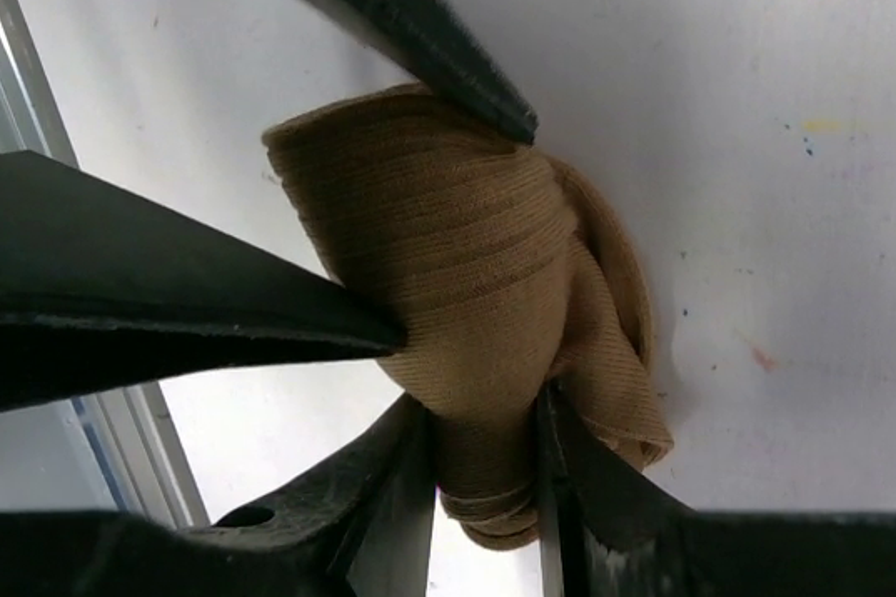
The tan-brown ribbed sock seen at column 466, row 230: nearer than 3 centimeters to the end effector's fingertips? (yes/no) no
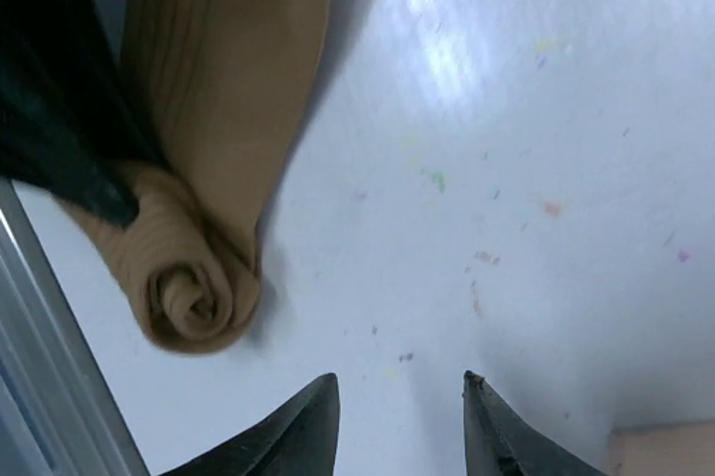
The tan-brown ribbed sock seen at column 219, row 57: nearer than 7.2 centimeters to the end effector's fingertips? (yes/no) no
